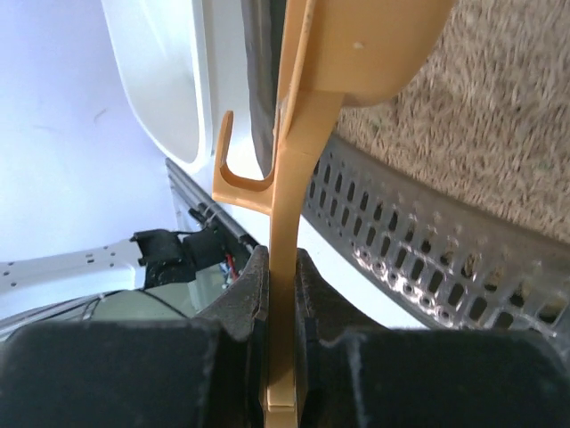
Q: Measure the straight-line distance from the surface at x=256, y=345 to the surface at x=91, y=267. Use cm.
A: 47.2cm.
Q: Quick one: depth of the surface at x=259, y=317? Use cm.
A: 8.3cm.
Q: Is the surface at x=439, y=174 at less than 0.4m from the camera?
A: Yes.
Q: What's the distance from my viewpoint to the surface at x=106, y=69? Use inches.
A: 25.9in.
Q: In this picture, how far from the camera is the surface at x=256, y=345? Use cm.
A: 7.2cm.
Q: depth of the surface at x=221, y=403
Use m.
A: 0.045m.
